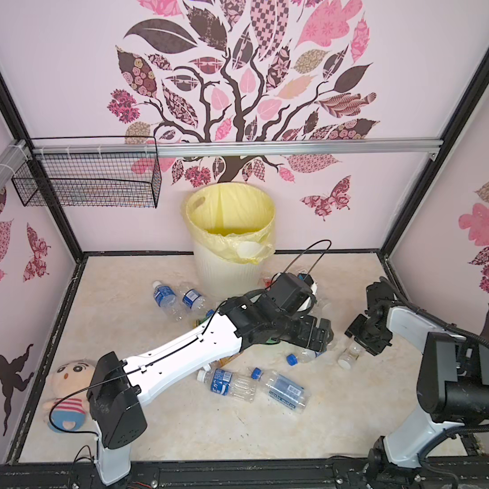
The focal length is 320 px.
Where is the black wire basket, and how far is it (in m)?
(63, 171), 0.960 m
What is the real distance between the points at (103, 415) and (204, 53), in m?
0.813
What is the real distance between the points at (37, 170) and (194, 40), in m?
0.569
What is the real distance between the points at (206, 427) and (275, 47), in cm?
94.8
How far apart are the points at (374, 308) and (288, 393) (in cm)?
30.6
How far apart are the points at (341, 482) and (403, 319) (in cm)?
40.9
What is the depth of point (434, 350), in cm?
50.3
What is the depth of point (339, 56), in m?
0.787
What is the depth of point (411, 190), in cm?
108.0
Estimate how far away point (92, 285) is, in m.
1.135
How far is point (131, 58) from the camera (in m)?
0.776
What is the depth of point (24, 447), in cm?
80.3
